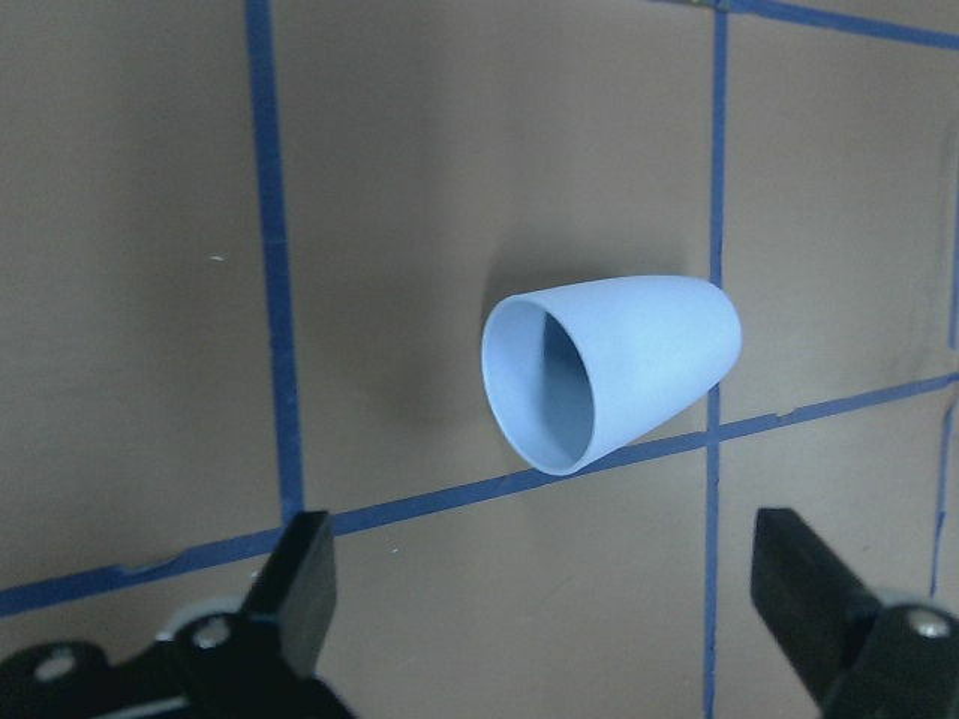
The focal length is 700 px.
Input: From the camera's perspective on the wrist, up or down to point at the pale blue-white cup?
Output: Up.
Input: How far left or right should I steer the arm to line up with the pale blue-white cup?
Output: Right 24 mm.
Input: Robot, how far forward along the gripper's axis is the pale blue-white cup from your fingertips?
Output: Approximately 117 mm.
